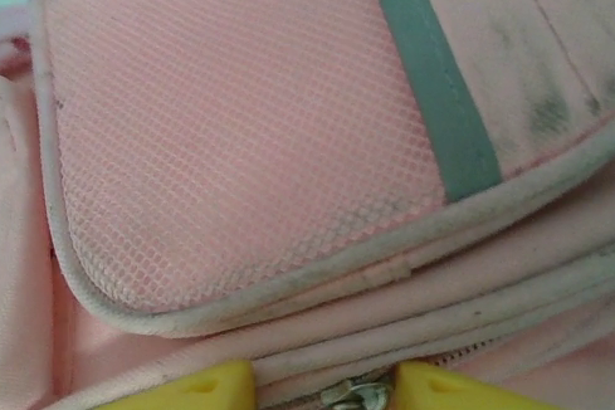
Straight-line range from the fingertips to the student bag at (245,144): 48 millimetres.
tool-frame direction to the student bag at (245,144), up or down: Up.
